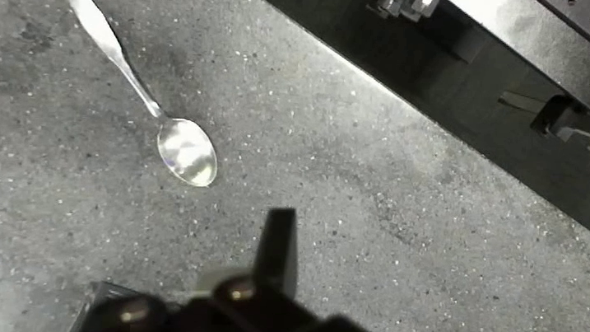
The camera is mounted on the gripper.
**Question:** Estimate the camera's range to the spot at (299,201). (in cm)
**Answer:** 51.5 cm from the camera.

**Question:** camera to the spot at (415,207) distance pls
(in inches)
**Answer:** That's 20.8 in.

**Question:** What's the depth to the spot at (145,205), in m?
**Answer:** Estimated at 0.503 m.

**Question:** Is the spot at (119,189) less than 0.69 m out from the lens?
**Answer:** yes

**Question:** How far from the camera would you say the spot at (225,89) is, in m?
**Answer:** 0.481 m.

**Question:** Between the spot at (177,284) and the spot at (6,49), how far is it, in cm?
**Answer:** 22.6 cm

